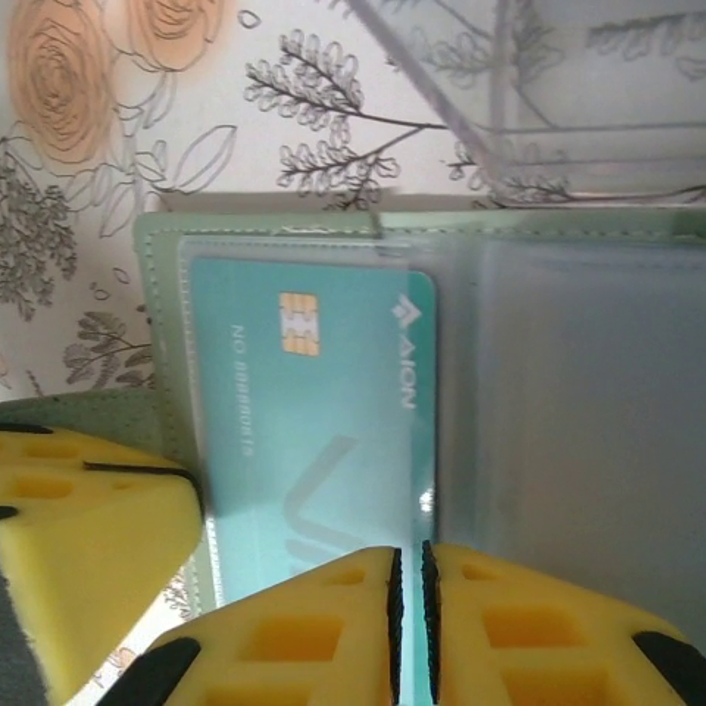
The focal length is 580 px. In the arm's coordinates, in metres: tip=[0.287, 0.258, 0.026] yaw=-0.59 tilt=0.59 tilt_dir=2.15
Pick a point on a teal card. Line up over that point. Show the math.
Teal card: at (314, 427)
Spot straight below the gripper: (442, 542)
Error right in the picture ≈ -0.025 m
Error up in the picture ≈ 0.018 m
Picture right, in the arm's axes = (cos(yaw), sin(yaw)) = (cos(-0.59), sin(-0.59)) = (0.831, -0.556)
Picture up, in the arm's axes = (-sin(yaw), cos(yaw)) = (0.556, 0.831)
Move = error right * picture right + error up * picture up = -0.025 * (0.831, -0.556) + 0.018 * (0.556, 0.831) = (-0.011, 0.029) m
Target = tip + move = (0.287, 0.258) + (-0.011, 0.029) = (0.276, 0.287) m
Distance to move = sqrt((-0.011)^2 + 0.029^2) = 0.031 m
Already lined up (within 0.02 m)? 0.031 >= 0.02, so no
